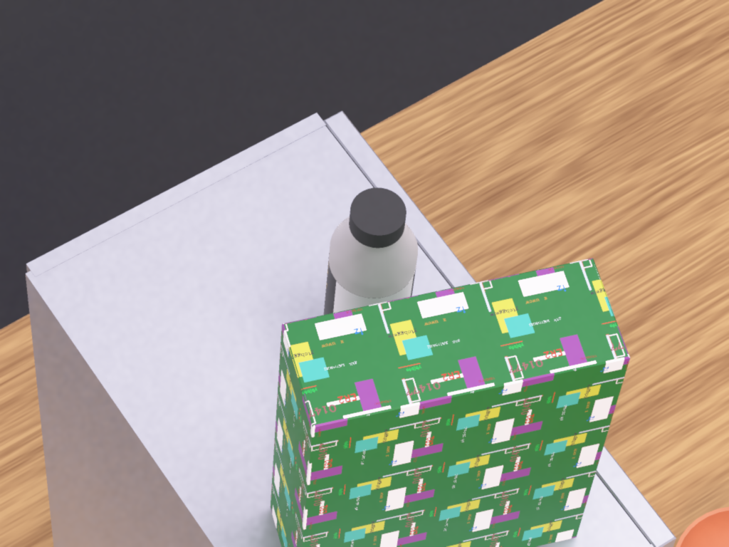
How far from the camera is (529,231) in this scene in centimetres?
221.2

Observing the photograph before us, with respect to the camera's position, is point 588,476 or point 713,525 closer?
point 588,476

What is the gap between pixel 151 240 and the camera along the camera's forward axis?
1524 millimetres

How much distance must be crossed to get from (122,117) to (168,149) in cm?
7.2

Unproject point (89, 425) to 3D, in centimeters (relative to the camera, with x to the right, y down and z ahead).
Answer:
(-16.2, 9.0, 155.2)

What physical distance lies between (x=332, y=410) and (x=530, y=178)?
1.019 meters

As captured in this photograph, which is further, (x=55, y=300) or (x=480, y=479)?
(x=55, y=300)

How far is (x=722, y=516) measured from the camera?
6.734 feet

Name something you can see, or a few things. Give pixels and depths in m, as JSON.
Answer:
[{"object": "box", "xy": [448, 414], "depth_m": 1.266}]

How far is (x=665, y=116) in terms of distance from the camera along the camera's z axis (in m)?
2.280

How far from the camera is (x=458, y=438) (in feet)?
4.239

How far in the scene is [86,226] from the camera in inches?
120.90

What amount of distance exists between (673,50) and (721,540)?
1.568 ft

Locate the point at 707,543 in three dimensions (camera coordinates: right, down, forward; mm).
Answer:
(269, 211, 2059)

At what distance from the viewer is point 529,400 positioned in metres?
1.277

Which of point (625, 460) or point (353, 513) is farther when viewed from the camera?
point (625, 460)

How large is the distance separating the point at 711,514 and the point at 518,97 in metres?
0.435

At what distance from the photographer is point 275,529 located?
1.435m
